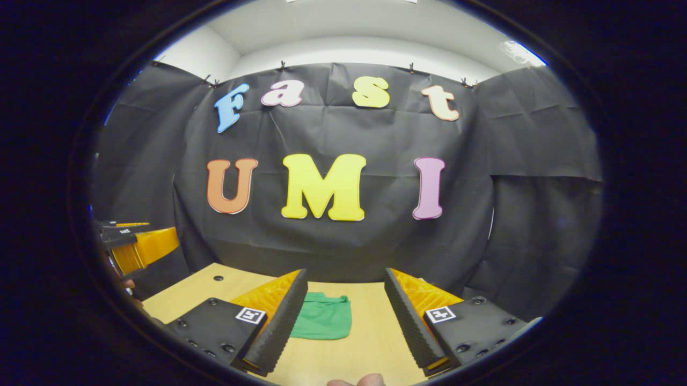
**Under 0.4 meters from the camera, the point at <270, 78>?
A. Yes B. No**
B.

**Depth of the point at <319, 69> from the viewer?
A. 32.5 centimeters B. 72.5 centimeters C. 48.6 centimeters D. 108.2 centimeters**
B.

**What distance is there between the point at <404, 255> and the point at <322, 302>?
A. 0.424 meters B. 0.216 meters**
A.

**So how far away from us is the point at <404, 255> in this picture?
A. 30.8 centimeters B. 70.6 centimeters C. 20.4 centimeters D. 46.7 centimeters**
B.

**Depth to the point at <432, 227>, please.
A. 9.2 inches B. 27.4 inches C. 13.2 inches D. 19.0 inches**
B.

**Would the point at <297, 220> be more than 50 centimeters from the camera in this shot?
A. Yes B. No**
A.

